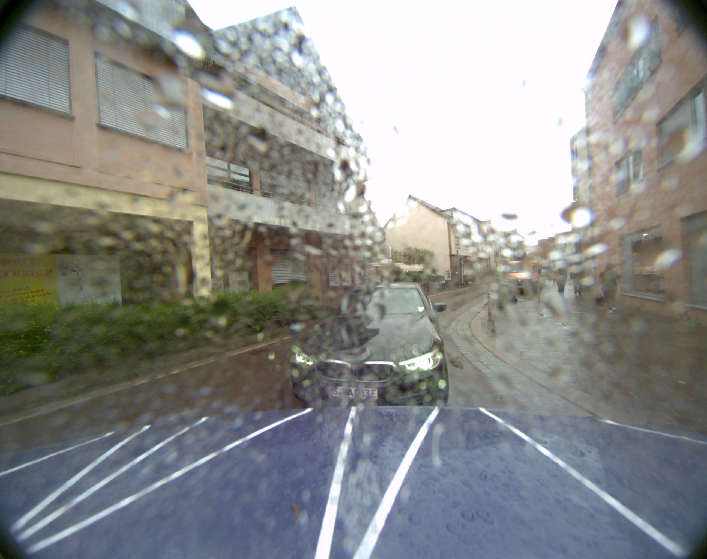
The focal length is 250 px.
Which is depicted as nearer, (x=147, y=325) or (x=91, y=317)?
(x=91, y=317)

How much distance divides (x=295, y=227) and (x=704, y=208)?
11.3 meters

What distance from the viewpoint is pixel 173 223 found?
616cm

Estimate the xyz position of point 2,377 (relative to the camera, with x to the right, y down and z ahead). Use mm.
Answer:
(-4710, 1268, 3314)

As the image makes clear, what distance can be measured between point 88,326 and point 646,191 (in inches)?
565

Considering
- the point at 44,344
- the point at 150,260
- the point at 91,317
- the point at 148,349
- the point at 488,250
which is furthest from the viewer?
the point at 488,250

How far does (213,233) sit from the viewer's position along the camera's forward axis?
9245 millimetres

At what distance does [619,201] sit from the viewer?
9.51 m

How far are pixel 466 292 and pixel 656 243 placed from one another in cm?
1322

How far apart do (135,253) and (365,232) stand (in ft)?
31.2

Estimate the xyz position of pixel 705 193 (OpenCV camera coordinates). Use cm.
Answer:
(784, -199, 555)

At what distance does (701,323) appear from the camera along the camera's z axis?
232 inches

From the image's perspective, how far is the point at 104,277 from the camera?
7160mm

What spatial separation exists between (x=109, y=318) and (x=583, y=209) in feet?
72.7

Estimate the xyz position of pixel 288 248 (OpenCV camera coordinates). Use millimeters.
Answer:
(-3104, -1586, 11623)

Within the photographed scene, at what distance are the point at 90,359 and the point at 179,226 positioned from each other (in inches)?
141

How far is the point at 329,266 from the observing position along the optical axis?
13514 millimetres

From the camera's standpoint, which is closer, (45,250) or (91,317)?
(91,317)

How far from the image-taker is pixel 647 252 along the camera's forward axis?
809 centimetres

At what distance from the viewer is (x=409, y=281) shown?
21.0m

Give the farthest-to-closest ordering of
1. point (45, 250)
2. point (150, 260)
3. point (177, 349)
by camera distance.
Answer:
point (150, 260), point (45, 250), point (177, 349)

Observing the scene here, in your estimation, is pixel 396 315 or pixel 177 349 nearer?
pixel 396 315

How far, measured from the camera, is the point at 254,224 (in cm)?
882
